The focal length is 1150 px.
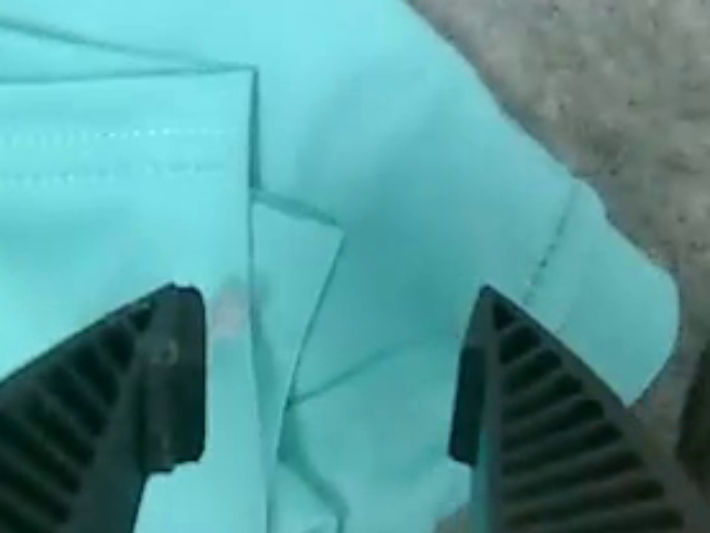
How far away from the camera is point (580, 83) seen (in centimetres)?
23.4

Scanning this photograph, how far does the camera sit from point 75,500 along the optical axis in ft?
0.32

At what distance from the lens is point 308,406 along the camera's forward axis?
0.21 m

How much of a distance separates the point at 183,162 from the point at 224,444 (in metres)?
0.05

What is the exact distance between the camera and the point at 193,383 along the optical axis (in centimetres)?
12.3

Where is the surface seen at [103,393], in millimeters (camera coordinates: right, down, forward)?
(-25, 12, 114)

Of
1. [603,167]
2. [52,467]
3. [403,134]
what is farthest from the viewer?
[603,167]

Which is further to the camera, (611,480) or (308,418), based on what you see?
(308,418)

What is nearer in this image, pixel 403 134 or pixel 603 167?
pixel 403 134

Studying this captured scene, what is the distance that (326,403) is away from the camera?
20.7 centimetres

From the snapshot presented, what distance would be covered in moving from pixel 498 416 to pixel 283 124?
10.7cm

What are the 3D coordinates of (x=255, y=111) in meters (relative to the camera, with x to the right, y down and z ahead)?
(-0.018, -0.028, 0.207)

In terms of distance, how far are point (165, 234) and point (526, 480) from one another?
4.08 inches

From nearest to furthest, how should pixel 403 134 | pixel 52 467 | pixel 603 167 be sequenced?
pixel 52 467 → pixel 403 134 → pixel 603 167

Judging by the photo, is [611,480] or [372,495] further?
[372,495]

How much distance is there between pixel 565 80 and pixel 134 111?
89 mm

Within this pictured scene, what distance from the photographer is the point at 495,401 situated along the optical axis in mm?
114

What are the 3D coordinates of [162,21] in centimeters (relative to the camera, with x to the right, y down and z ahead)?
(-3.4, -4.3, 20.1)

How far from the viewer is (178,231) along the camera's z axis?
19.4 centimetres

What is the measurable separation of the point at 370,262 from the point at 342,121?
0.03 m

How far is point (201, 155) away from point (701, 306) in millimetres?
114

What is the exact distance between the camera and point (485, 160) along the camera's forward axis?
20.9 centimetres

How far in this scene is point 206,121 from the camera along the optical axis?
0.662 ft
